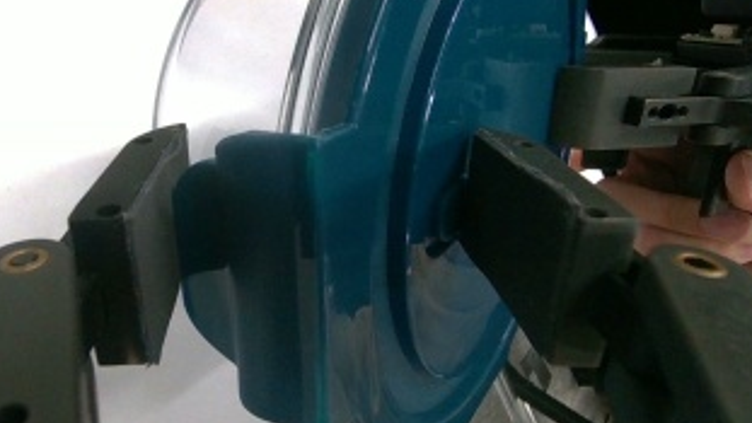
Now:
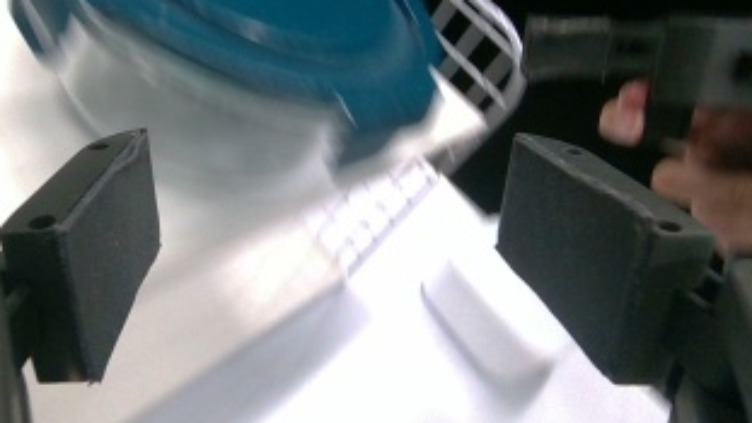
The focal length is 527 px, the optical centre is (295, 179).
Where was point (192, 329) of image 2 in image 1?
out of view
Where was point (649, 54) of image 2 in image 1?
moved
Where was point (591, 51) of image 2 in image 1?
moved
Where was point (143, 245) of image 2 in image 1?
on the gripper
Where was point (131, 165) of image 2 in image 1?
on the gripper
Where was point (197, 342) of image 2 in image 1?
out of view
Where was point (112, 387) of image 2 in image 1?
out of view
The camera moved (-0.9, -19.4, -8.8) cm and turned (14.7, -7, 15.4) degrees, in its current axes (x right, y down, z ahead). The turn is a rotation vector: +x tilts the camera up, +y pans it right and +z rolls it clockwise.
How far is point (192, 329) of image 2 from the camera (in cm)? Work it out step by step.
Match in image 1: out of view, so can't triangulate
Estimated depth ≈ 36.2 cm
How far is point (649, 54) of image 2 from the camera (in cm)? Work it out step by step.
Match in image 1: it moved, so can't triangulate
Estimated depth ≈ 21.8 cm
